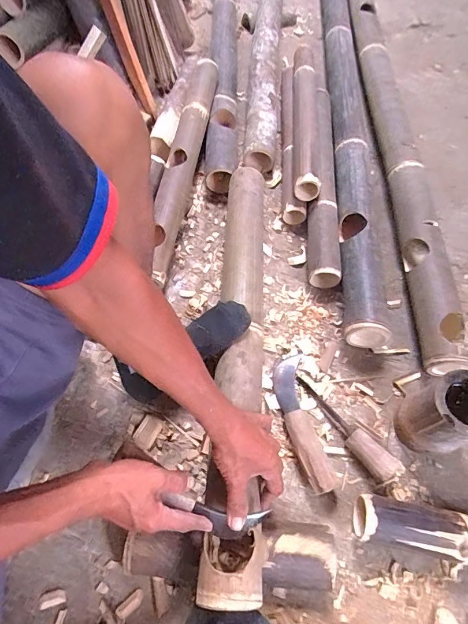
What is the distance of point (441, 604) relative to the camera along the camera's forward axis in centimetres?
52.7

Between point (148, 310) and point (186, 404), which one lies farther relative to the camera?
point (186, 404)

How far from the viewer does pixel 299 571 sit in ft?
1.624

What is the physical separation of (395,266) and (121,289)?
64.0 centimetres

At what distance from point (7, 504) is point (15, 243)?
0.235 meters

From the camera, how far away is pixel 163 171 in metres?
0.845

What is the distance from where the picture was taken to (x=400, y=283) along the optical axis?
771 mm

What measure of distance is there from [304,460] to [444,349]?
0.962 feet

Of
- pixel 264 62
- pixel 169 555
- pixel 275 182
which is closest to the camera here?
pixel 169 555

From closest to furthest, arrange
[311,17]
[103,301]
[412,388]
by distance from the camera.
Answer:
[103,301], [412,388], [311,17]

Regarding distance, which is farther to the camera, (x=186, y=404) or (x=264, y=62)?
(x=264, y=62)

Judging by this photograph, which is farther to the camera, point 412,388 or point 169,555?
point 412,388

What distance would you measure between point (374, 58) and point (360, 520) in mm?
1077

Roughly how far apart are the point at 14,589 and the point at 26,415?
258 mm

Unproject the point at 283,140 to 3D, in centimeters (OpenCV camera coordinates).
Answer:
(12.9, -44.3, 97.4)

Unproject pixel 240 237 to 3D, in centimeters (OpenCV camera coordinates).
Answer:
(1.2, -14.3, 72.5)

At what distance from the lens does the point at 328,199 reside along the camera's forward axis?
79.7cm

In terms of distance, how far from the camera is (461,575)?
54.2cm

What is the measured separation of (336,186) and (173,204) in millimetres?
366

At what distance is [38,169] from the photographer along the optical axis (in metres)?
0.253

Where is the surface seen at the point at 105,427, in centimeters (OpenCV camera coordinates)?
(-21.5, 19.2, 62.9)

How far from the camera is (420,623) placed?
518 millimetres

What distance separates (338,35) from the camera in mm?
1114
